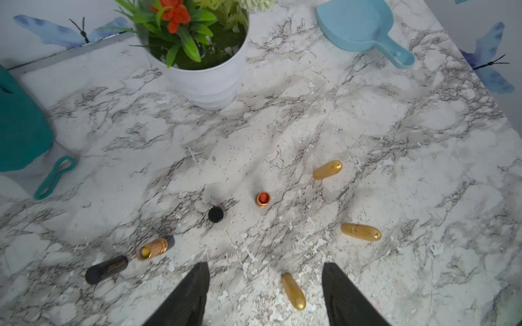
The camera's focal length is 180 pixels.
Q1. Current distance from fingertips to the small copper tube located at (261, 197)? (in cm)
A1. 17.0 cm from the fingertips.

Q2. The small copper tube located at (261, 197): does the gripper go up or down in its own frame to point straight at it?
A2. You'd move down.

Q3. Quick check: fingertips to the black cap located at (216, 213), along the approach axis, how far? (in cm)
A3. 12.2 cm.

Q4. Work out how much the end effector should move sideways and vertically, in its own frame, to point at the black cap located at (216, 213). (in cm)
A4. It's 6.0 cm to the left and 6.9 cm down.

